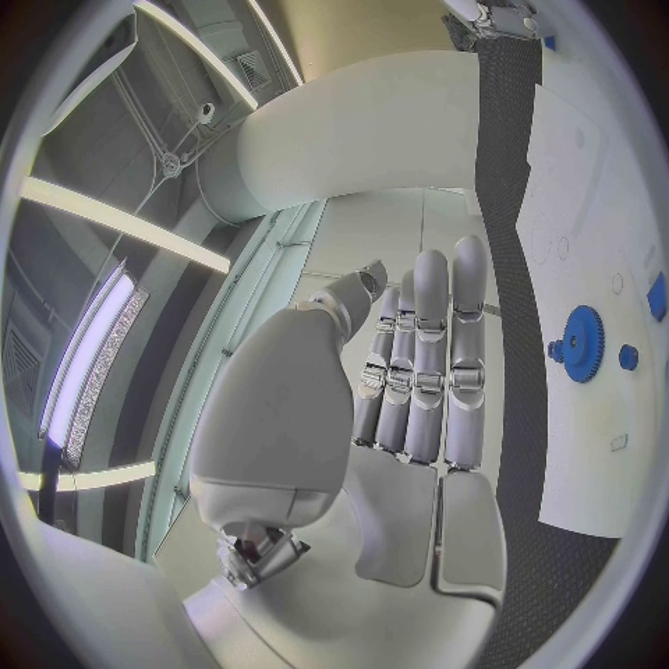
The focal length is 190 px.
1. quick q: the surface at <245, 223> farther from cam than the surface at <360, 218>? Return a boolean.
true
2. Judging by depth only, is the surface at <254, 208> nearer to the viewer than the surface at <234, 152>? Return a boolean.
false
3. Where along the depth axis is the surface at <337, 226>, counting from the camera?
5.5 feet from the camera.
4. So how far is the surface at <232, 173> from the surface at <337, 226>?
Estimated: 3.4 feet.
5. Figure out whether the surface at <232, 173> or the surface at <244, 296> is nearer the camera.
The nearer one is the surface at <232, 173>.
